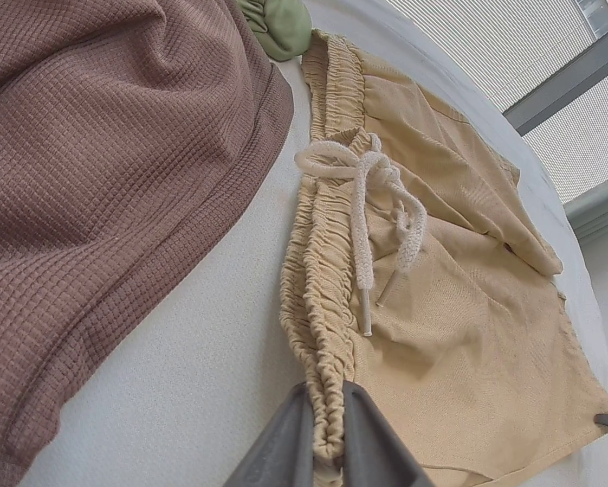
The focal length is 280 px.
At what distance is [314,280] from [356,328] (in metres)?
0.03

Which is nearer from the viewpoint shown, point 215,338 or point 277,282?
point 215,338

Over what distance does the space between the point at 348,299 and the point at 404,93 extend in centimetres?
17.7

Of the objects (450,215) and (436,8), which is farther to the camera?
(436,8)

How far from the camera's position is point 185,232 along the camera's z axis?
10.4cm

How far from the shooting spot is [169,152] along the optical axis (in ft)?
0.34

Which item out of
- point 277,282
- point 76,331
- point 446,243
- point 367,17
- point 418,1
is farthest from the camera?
point 418,1

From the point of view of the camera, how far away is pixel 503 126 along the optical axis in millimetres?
816

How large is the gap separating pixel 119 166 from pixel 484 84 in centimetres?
153.3

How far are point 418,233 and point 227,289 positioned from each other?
9.2 centimetres

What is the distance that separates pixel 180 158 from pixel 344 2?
0.47 m

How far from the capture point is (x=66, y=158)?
0.07 meters

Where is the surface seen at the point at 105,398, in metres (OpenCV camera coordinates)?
(-0.066, 0.050, 0.074)

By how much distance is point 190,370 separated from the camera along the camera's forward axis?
0.09 m

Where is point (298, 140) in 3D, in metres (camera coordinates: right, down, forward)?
(-0.004, -0.068, 0.180)

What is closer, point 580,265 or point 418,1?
point 580,265

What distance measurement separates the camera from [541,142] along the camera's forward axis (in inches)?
43.82

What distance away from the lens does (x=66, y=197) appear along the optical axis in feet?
0.24

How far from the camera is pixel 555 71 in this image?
89.7 centimetres

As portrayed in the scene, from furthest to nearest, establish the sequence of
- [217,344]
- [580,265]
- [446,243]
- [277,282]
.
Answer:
[580,265] → [446,243] → [277,282] → [217,344]

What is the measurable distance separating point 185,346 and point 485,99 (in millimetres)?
1231

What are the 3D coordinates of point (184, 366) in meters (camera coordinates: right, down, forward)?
(-0.043, 0.044, 0.093)

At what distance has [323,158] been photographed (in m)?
0.14
